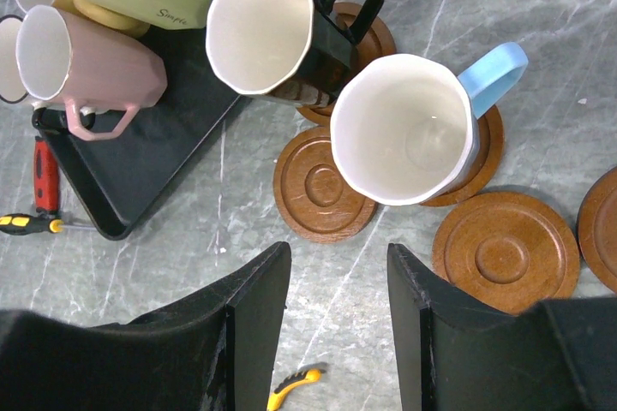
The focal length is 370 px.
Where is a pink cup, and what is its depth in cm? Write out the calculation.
Location: (87, 68)
Endpoints: (66, 110), (107, 28)
Apparent span = √((107 - 66)² + (110 - 28)²) = 92 px
Real span ≈ 8.8 cm
Depth = focal length × real span / apparent span = 370 × 8.8 / 92 = 35.4 cm
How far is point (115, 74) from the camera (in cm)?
36.0
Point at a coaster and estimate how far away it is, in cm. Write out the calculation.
Location: (504, 247)
Endpoints: (448, 215), (574, 287)
Apparent span = √((574 - 448)² + (287 - 215)²) = 145 px
Real span ≈ 10.7 cm
Depth = focal length × real span / apparent span = 370 × 10.7 / 145 = 27.3 cm
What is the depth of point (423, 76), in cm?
21.7
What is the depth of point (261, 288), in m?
0.104
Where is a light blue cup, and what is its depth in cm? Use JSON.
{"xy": [410, 107], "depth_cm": 26.6}
